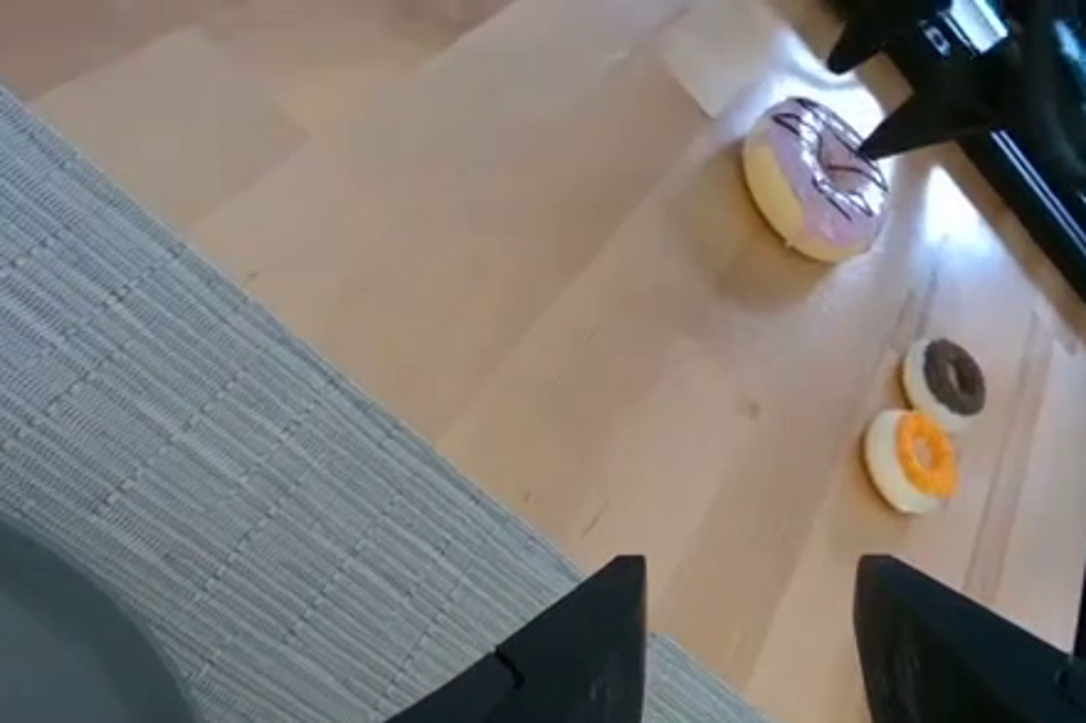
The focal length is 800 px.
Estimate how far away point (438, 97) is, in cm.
29.3
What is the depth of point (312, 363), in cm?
23.6
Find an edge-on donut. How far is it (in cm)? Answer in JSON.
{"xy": [941, 373], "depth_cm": 40.6}
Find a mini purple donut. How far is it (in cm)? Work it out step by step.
Location: (820, 188)
Edge pixels: (758, 123), (873, 239)
Span in the image = √((873 − 758)² + (239 − 123)²) = 163 px
Real span ≈ 7.7 cm
Distance from the camera = focal length × real span ÷ span in the image = 800 × 7.7 ÷ 163 = 37.8 cm
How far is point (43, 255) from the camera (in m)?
0.204
